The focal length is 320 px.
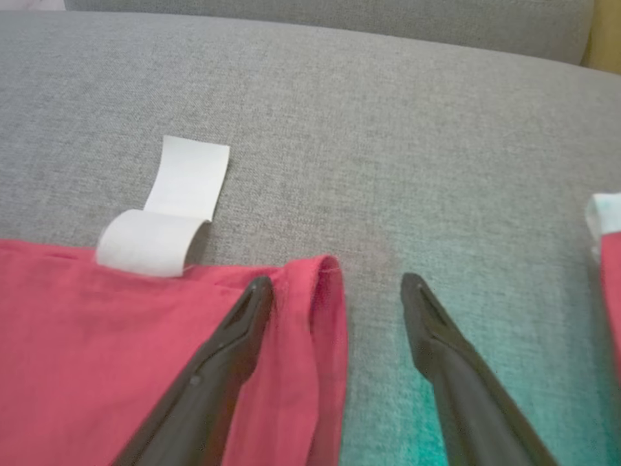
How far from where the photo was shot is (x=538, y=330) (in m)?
0.099

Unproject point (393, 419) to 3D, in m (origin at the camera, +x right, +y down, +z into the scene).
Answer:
(0.024, 0.055, 0.088)

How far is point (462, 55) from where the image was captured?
0.599 feet

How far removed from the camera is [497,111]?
15.2 cm

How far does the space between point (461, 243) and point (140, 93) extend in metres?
0.160

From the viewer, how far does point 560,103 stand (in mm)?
158

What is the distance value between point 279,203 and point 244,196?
14 millimetres

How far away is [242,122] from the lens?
148mm

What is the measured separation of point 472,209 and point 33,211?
169 mm

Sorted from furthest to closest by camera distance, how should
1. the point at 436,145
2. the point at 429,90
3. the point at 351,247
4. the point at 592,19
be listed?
the point at 592,19 > the point at 429,90 > the point at 436,145 > the point at 351,247

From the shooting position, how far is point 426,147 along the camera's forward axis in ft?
0.456

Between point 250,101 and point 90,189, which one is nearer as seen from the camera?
point 90,189

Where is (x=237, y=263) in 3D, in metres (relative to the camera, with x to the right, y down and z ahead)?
(-0.025, 0.011, 0.113)

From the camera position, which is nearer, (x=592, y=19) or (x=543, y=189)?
(x=543, y=189)

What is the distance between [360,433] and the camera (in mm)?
87

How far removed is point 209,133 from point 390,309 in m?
0.106

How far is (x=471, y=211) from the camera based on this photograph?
0.398ft

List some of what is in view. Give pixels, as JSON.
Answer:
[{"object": "white label", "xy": [175, 214]}]
